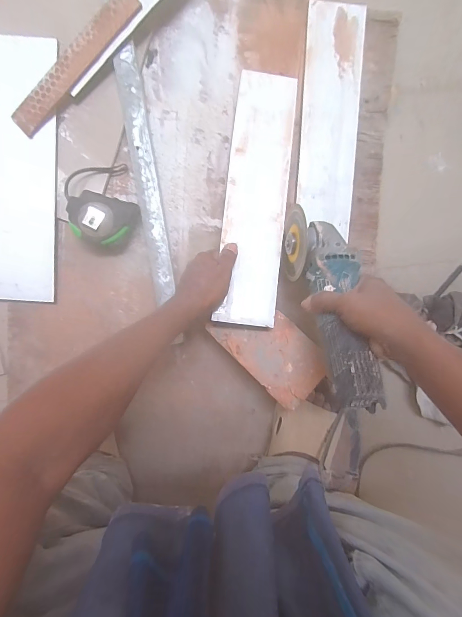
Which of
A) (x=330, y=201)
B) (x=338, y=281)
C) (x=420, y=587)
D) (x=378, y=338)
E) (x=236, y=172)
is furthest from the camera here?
(x=330, y=201)

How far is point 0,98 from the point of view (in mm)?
463

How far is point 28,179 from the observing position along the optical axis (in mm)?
489

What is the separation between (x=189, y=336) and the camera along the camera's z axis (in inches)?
20.78

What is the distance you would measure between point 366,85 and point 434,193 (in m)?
0.21

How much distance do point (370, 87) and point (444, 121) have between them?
146 mm

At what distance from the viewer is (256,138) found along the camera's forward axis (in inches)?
18.99

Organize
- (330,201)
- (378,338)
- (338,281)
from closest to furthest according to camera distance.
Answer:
(378,338)
(338,281)
(330,201)

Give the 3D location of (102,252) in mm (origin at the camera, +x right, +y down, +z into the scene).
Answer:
(-212, -91, 511)

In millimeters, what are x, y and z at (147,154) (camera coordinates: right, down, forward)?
(-129, -235, 485)

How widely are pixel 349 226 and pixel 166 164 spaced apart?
0.32 metres

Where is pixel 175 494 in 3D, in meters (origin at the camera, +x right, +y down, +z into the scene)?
(-0.100, 0.333, 0.543)

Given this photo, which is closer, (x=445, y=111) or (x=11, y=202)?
(x=11, y=202)

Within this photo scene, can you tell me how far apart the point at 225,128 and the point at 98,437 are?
0.48 m

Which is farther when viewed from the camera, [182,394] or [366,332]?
[182,394]

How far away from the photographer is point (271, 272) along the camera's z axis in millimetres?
458

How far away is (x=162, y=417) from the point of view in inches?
21.47

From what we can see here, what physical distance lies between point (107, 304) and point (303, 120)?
1.430ft

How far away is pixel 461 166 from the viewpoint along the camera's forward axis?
1.809 feet

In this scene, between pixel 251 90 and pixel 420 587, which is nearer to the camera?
pixel 420 587

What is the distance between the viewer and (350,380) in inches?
13.47

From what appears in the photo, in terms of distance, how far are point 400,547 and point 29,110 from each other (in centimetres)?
68.2

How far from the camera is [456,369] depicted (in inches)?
11.08
